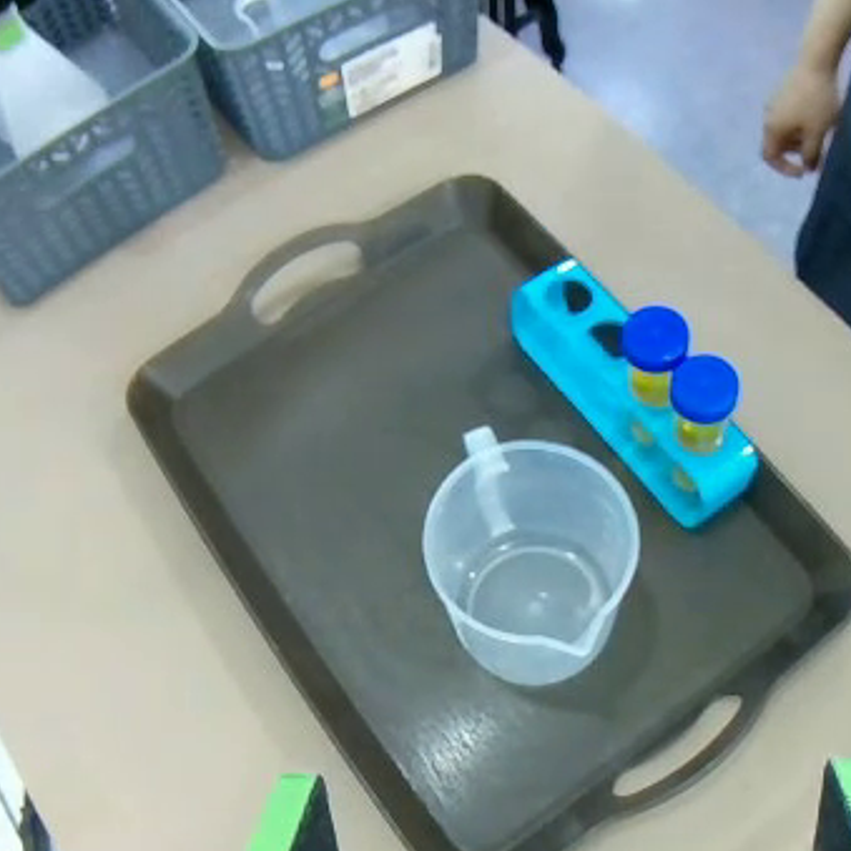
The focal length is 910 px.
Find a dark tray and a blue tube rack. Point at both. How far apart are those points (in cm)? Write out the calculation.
Dark tray: at (302, 430), depth ≈ 54.7 cm
Blue tube rack: at (566, 312), depth ≈ 53.6 cm
Offset in the image plane ≈ 17.7 cm
Depth offset = 54.7 - 53.6 = 1.1 cm
Total distance = sqrt(offset in the image plane^2 + depth offset^2) = sqrt(17.7^2 + 1.1^2) = 17.7 cm
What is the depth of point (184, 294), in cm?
59.3
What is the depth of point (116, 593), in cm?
51.2
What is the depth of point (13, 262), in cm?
54.9
